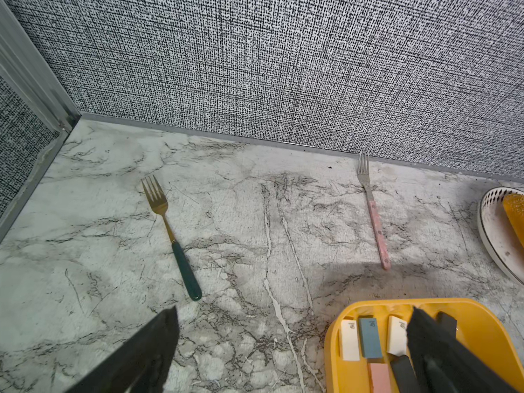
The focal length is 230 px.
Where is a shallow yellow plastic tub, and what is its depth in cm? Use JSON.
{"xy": [482, 335], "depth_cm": 31.5}
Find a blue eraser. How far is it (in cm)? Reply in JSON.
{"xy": [370, 341], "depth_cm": 30.6}
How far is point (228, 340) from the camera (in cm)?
29.4
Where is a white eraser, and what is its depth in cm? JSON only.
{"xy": [395, 323], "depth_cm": 8.2}
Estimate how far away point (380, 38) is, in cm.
34.3
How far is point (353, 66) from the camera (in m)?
0.37
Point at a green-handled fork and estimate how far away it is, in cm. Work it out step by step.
Location: (155, 195)
Edges: (148, 177), (197, 300)
Size in the image = √((197 − 148)² + (300 − 177)²) = 132 px
Real size ≈ 19.6 cm
Distance = focal length × real size / size in the image = 230 × 19.6 / 132 = 34.2 cm
